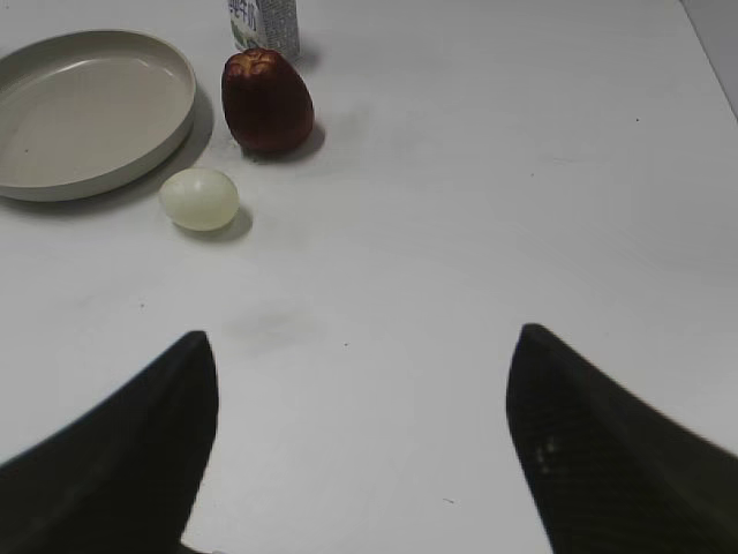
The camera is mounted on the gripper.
[request] Camera-to-plate at (81, 109) range? Answer in a sentence.
[reply] The distance from the camera to the plate at (81, 109) is 48.3 centimetres.
[request] Is the milk carton at (265, 24) less than 70 centimetres away from where the picture was taken?
[reply] Yes.
[request] Check whether the distance from the camera to the table at (484, 208) is below 20 centimetres.
[reply] No.
[request] How far from the camera would you say the red fruit at (268, 99) is? Answer in a sentence.
[reply] Seen from the camera, the red fruit at (268, 99) lies at a depth of 40.8 centimetres.
[request] Depth estimate for the egg at (198, 199), please. Answer in a sentence.
[reply] Along the camera's viewing axis, the egg at (198, 199) is 37.6 centimetres out.
[request] Assess if pixel (273, 367) is at a larger distance from the camera than pixel (585, 396).
[reply] Yes.
[request] I'd like the distance from the camera to pixel (170, 435). Answer in a sentence.
[reply] Pixel (170, 435) lies at roughly 9.5 centimetres from the camera.
